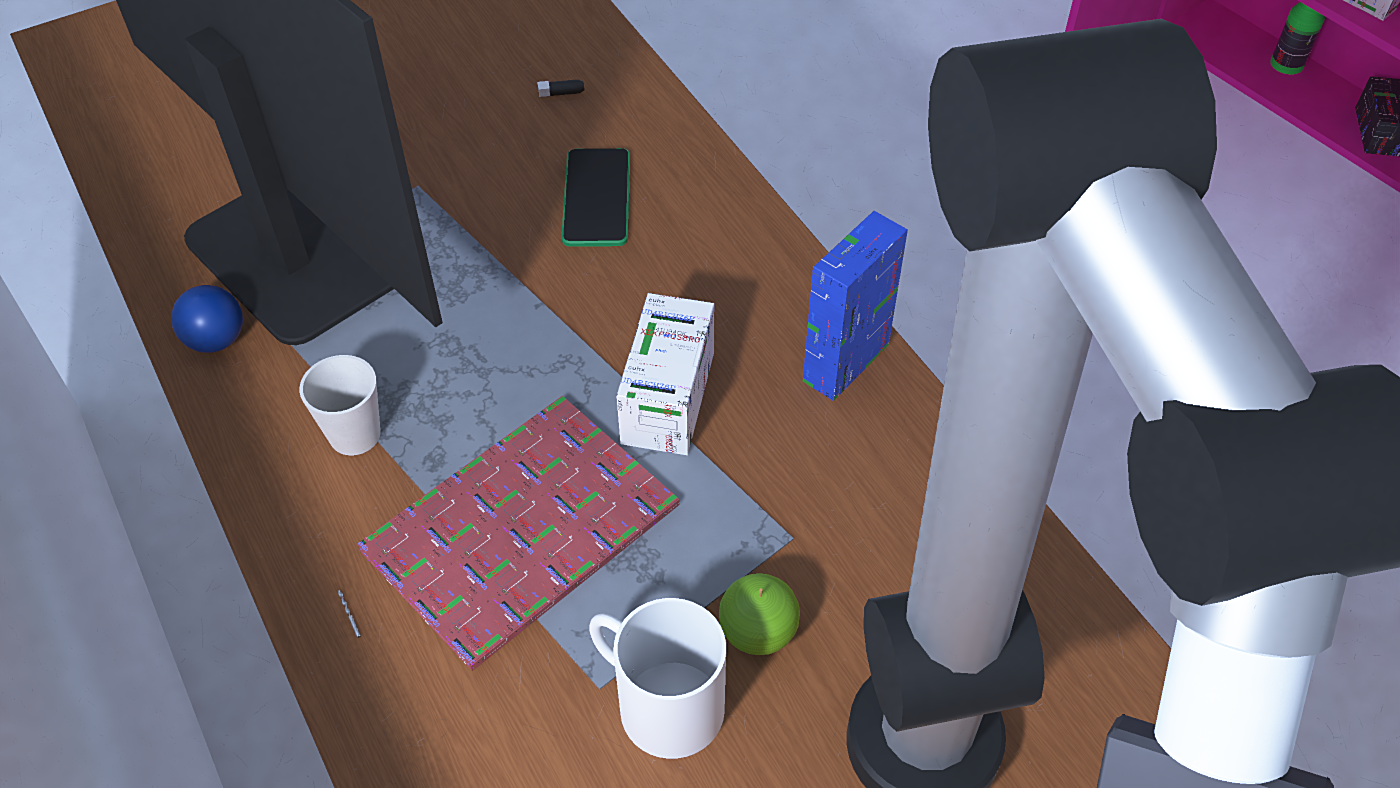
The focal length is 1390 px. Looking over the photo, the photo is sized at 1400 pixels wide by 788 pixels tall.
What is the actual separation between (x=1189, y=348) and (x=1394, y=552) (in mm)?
127

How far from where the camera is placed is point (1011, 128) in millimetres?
607

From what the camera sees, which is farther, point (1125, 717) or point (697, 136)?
point (697, 136)

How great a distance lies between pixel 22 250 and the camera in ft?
7.838

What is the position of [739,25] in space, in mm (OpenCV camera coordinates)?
(78, -730, 2755)

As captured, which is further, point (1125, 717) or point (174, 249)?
point (174, 249)

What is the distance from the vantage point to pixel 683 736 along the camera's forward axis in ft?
3.605

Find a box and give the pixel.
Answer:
[853, 304]

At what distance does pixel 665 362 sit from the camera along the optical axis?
127.9 cm

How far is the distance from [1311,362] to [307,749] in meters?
1.635

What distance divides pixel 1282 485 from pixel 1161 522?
0.233 ft

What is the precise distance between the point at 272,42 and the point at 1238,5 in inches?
85.42

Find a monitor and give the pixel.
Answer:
(305, 139)

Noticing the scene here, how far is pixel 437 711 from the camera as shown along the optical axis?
1156 mm

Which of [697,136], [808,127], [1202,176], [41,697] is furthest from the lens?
[808,127]

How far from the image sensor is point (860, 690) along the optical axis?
1131mm

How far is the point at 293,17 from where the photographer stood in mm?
1086

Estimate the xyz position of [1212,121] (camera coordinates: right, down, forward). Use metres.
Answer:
(0.229, -0.122, 0.621)

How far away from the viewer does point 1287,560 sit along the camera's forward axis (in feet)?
1.971
